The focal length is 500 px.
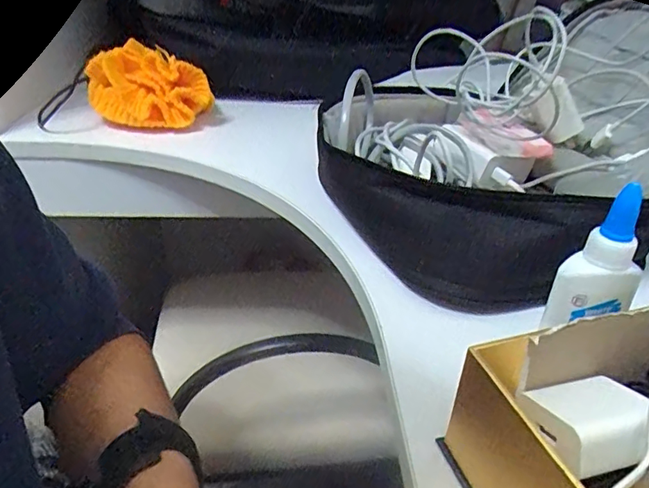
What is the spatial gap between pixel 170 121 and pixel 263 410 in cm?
37.6

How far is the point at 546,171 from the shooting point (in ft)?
1.32

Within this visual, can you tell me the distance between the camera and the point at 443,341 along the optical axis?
0.932 ft

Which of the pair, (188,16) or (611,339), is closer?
(611,339)

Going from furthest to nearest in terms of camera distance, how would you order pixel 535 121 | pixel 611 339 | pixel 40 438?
pixel 535 121 → pixel 40 438 → pixel 611 339

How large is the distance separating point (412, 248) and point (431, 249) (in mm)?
14

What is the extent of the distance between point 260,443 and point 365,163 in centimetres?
46.6

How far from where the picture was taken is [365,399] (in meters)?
0.68

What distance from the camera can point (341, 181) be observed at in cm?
35.3

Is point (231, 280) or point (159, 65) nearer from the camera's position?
point (159, 65)

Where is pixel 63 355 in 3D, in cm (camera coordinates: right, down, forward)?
(-16.1, 6.8, 30.9)

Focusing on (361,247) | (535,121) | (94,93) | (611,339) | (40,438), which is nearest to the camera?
(611,339)

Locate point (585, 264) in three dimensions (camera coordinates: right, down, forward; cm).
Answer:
(12.4, 1.0, 23.8)

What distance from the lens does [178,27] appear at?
60.7 centimetres

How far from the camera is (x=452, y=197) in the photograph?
0.966 feet

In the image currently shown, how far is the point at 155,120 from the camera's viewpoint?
1.727ft

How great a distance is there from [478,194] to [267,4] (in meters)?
0.46

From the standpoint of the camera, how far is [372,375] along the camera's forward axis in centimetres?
71.5

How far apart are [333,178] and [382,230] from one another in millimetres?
53

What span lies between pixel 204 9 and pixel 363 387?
0.52 meters

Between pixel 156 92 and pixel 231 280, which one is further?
pixel 231 280

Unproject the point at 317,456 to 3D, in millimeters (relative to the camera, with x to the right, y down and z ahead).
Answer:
(-9, 269, 636)

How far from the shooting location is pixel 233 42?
60.4 cm
